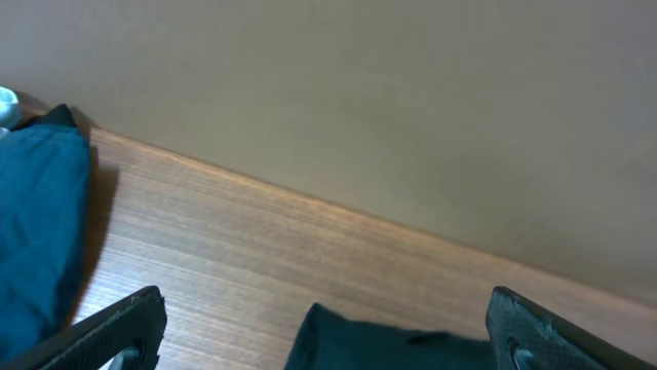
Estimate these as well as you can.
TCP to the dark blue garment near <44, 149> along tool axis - 21.5 centimeters.
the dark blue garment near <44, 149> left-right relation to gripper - Left.
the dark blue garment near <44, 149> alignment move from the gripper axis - 26.1 centimeters left, 3.1 centimeters down.
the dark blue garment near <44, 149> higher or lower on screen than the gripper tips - Higher.
